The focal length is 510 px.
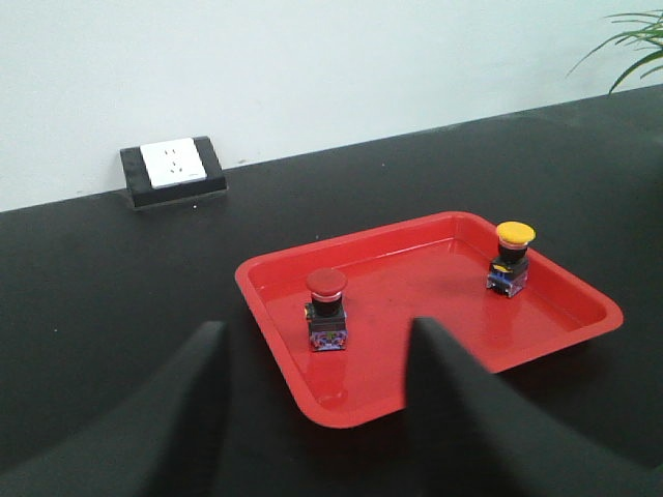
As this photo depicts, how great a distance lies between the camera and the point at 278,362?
0.45 m

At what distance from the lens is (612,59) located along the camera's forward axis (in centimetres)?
125.7

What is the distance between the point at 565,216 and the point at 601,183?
14.8 centimetres

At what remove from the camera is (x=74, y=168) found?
82.7 cm

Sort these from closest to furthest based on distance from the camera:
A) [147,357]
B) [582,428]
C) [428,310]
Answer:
[582,428], [147,357], [428,310]

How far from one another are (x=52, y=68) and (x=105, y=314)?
407mm

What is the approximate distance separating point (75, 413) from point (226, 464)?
0.492ft

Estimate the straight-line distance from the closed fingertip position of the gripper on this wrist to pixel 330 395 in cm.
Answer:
35.1

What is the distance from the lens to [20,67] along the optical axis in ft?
2.42

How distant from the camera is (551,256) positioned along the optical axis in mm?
646

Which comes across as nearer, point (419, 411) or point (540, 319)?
point (419, 411)

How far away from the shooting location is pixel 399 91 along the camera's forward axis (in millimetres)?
1034

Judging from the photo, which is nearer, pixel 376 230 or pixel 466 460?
pixel 466 460

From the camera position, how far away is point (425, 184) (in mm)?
848

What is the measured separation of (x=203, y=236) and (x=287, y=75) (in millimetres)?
361

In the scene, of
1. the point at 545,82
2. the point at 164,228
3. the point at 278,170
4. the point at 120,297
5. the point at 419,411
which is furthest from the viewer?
the point at 545,82

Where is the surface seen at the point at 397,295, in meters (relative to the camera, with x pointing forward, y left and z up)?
(0.576, -0.086, -0.078)

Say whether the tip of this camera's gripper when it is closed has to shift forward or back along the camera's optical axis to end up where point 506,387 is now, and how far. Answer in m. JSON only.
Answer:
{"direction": "back", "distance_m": 0.032}

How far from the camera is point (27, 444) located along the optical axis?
41.9 cm

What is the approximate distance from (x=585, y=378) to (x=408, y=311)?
0.17 metres

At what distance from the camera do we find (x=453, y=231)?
68.4 centimetres

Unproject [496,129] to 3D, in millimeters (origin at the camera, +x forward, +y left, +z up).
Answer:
(1079, -368, 202)

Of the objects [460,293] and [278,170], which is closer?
[460,293]

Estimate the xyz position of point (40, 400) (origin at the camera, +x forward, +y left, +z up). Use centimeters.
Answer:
(46.2, 25.1, -15.6)

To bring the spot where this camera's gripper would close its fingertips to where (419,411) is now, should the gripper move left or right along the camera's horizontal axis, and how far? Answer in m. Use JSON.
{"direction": "right", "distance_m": 0.020}

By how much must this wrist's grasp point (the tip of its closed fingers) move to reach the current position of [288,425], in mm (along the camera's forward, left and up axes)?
(306, 27, -135)

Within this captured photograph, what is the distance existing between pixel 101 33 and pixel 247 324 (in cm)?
51.0
